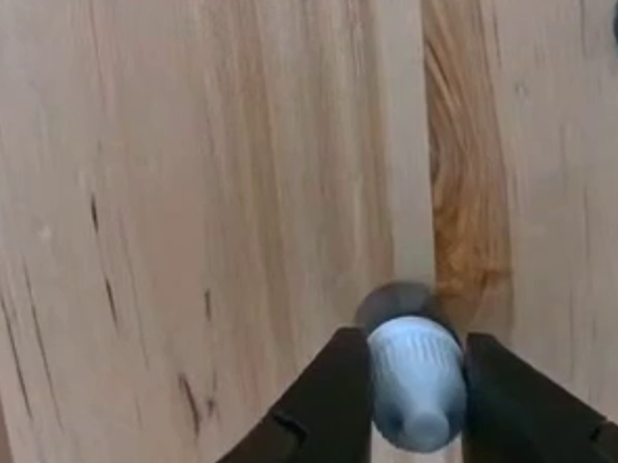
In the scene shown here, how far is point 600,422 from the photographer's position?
2.85 inches

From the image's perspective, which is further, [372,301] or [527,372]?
[372,301]

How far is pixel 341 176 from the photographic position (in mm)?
134

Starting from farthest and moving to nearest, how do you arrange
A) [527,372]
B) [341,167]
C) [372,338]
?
[341,167], [372,338], [527,372]

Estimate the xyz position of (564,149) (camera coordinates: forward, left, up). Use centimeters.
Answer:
(13.3, -5.2, 1.7)

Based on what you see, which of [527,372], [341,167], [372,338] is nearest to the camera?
[527,372]

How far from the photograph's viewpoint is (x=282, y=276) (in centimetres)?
13.7

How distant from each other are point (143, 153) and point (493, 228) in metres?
0.071

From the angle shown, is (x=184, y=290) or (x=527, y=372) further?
(x=184, y=290)

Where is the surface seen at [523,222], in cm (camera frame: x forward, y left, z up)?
(13.5, -4.4, 0.2)

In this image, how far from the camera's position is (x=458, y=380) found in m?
0.100

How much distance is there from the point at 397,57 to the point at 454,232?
36 mm

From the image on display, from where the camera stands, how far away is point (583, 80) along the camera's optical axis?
13.1cm

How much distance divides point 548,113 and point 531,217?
0.069 feet

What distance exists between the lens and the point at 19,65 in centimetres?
13.1

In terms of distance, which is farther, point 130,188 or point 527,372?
point 130,188

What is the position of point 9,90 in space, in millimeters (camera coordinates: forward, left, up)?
(131, 55, 26)

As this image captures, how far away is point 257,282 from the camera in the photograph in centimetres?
13.8

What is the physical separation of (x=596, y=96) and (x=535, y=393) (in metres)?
0.075

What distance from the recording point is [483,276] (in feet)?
0.451

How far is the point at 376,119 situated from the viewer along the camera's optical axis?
0.132m

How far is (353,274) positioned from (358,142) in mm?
26

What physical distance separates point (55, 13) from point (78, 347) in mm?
64
